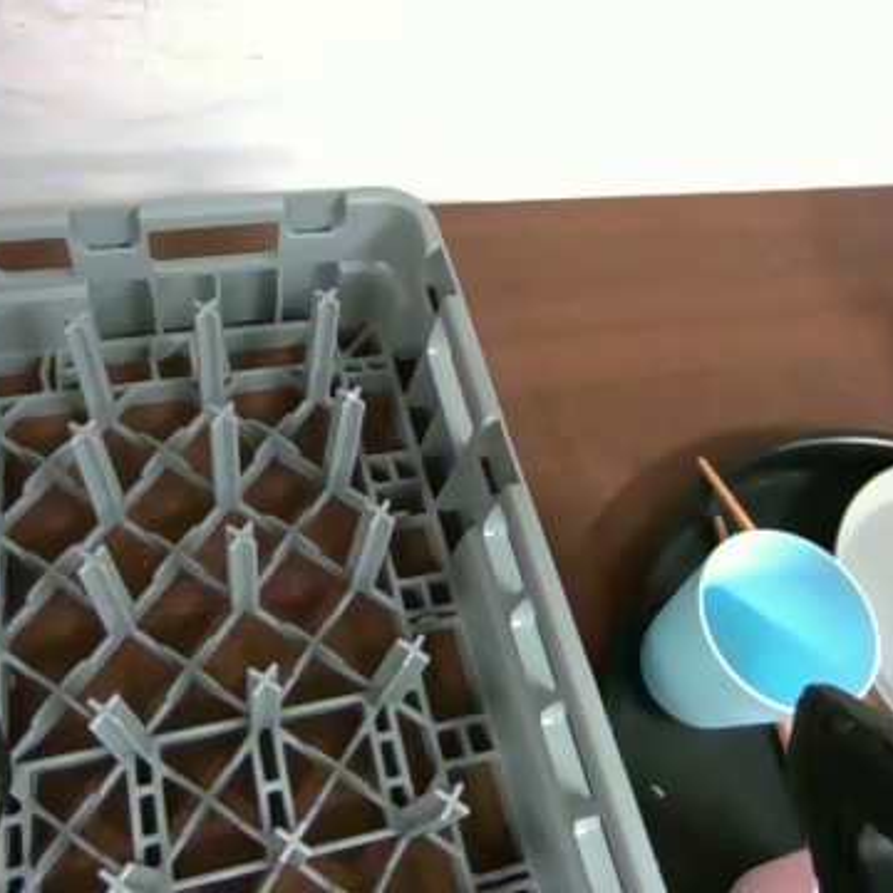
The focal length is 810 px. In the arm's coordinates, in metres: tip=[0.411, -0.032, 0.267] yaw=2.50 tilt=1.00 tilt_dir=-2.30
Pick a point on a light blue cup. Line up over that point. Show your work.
Light blue cup: at (762, 631)
Where the gripper would land: (309, 871)
Gap right in the picture ≈ 0.188 m
Gap up in the picture ≈ 0.094 m
Picture right, in the arm's axes = (cos(yaw), sin(yaw)) = (cos(2.50), sin(2.50)) = (-0.801, 0.598)
Picture up, in the arm's axes = (-sin(yaw), cos(yaw)) = (-0.598, -0.801)
Move = gap right × picture right + gap up × picture up = 0.188 × (-0.801, 0.598) + 0.094 × (-0.598, -0.801) = (-0.207, 0.037) m
Goal = tip + move = (0.411, -0.032) + (-0.207, 0.037) = (0.204, 0.005) m
Distance to move = √((-0.207)² + 0.037²) = 0.210 m
Lined up before the move (within 0.02 m)? 0.210 ≥ 0.02, so no
